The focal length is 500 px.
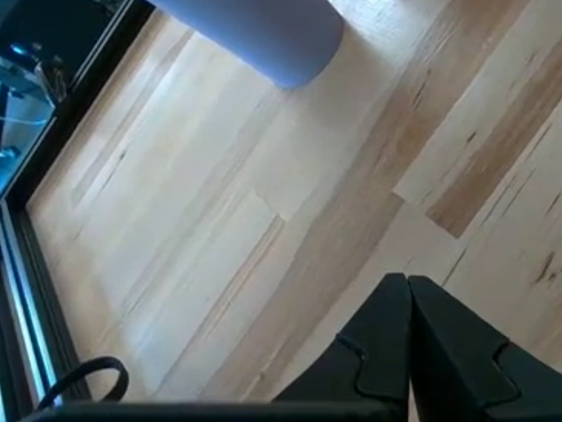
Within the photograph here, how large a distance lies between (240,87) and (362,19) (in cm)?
10.0

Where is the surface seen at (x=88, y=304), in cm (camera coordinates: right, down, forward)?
(-13.6, 6.7, 38.2)

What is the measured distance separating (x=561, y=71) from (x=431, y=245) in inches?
3.61

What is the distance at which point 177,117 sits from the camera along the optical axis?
1.286 ft

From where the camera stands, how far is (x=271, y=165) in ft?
0.980

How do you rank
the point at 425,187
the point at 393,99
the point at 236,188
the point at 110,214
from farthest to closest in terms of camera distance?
the point at 110,214, the point at 236,188, the point at 393,99, the point at 425,187

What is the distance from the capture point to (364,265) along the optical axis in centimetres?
23.0

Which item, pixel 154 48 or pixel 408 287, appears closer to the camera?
pixel 408 287

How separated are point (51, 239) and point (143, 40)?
19.5 centimetres

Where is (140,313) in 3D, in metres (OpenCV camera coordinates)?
(-0.088, 0.065, 0.335)

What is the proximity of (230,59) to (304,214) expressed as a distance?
0.161m

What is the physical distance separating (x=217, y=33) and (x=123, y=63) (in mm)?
256

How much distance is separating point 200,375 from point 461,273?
155 mm

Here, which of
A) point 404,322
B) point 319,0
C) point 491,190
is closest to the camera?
point 404,322

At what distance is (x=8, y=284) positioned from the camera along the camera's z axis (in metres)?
0.462

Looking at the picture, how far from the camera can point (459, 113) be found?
0.726 feet

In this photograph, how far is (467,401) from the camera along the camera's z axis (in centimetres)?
5.8

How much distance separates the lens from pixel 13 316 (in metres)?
0.439

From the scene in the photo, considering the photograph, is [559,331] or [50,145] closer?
[559,331]

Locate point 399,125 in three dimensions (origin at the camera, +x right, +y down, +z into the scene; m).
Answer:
(0.059, -0.043, 0.243)

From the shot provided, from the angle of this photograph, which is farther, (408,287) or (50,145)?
(50,145)

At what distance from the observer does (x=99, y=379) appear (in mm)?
338

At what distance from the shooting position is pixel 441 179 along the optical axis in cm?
21.7
